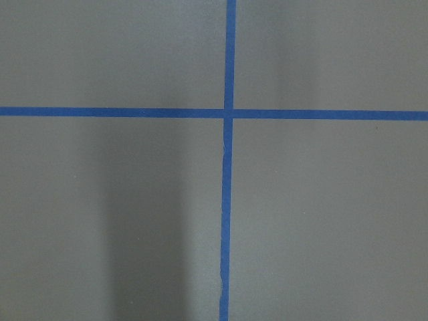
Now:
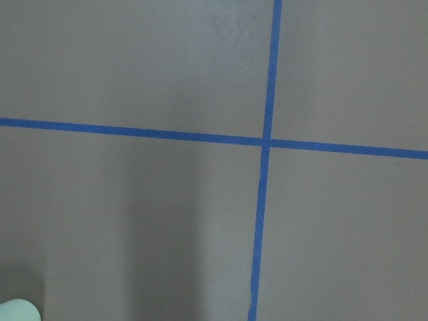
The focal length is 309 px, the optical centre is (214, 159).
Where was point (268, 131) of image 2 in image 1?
[229, 101]
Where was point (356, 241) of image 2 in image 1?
[333, 217]
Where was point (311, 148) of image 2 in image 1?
[279, 117]
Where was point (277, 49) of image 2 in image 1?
[234, 5]
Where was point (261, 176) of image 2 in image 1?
[225, 152]
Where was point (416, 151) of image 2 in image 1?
[397, 112]
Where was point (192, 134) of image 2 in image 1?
[145, 110]
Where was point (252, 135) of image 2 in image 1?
[213, 106]
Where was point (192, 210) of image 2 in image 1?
[151, 194]
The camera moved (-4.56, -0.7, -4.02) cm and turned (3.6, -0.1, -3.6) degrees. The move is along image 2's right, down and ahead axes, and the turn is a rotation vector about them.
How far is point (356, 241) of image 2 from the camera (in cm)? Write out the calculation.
Match in image 1: (333, 217)
Lens distortion: small
Without the rotation = (333, 217) rotated by (-3.6, 0.1, 3.6) degrees = (331, 245)
Parallax in x = 331 - 356 = -25 px
Pixels from centre = 331 - 214 = 117 px
Depth = (focal length · move right - pixels from centre · move ahead) / parallax = (309 · (-4.56) - 117 · (-4.02)) / (-25) = (-1409.04 - (-470.34)) / (-25) = -938.7 / (-25) = 37.5 cm
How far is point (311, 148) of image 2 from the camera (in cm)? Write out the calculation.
Match in image 1: (279, 117)
Lens distortion: small
Without the rotation = (279, 117) rotated by (-3.6, 0.1, 3.6) degrees = (281, 141)
Parallax in x = 281 - 311 = -30 px
Pixels from centre = 281 - 214 = 67 px
Depth = (focal length · move right - pixels from centre · move ahead) / parallax = (309 · (-4.56) - 67 · (-4.02)) / (-30) = (-1409.04 - (-269.34)) / (-30) = -1139.7 / (-30) = 38.0 cm
